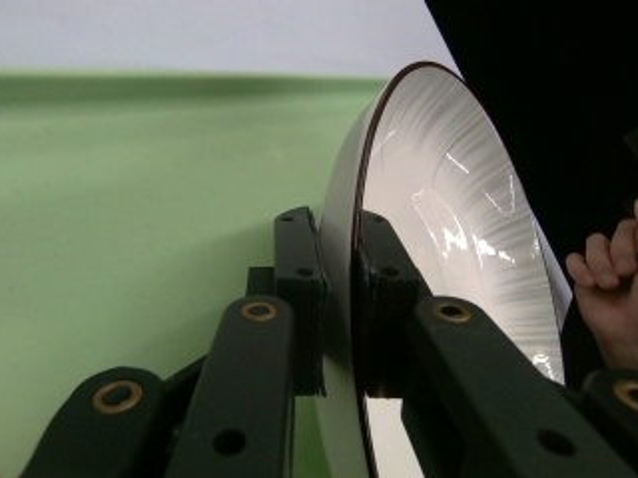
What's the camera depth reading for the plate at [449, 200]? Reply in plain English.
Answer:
Roughly 20.3 centimetres from the viewpoint.
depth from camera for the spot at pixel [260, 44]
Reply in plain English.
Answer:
Estimated at 22.3 centimetres.
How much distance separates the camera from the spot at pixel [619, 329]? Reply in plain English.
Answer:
41.1 centimetres from the camera.
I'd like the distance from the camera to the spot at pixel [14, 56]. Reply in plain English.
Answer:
Looks like 12.1 centimetres.
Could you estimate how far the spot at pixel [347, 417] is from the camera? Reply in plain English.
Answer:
It's about 8.2 centimetres away.
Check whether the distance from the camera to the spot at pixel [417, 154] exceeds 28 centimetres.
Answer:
no
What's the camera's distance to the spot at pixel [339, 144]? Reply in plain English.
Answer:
Estimated at 23.6 centimetres.
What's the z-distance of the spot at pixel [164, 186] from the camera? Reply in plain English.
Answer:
It's about 14.2 centimetres away.
